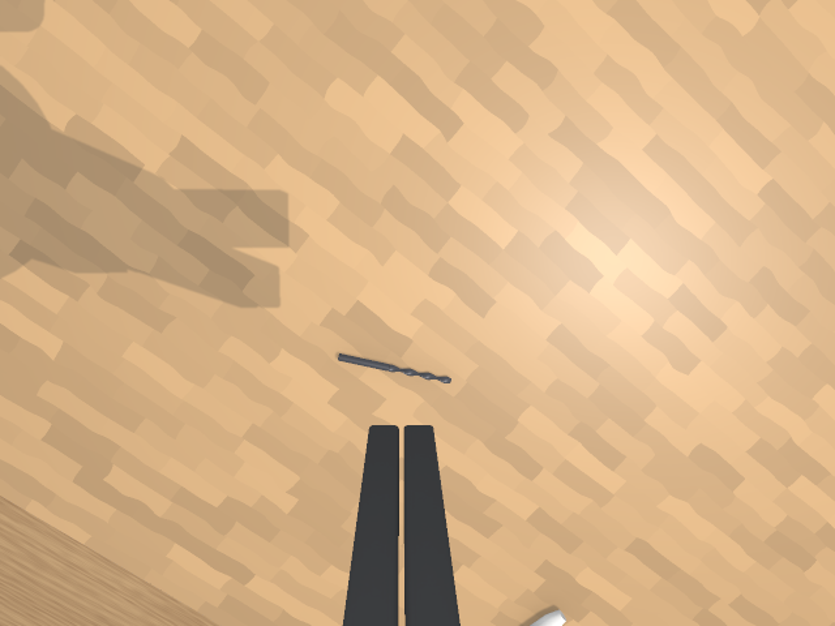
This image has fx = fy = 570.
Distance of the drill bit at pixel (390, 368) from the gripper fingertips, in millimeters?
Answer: 106 millimeters
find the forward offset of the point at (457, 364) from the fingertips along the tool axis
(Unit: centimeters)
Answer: 10.8 centimeters
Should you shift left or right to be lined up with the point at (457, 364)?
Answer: Right
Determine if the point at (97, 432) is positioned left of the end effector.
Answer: Yes
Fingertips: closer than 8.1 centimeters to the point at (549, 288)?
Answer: No
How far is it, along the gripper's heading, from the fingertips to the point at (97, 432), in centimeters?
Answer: 10.7 centimeters
